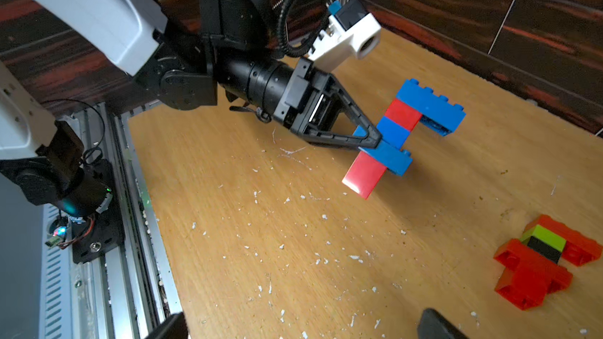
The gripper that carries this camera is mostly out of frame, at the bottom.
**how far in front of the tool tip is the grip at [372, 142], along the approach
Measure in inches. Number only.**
6.9

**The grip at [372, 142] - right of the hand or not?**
Yes.

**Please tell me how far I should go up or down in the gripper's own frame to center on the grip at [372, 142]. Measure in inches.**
up: 0.7

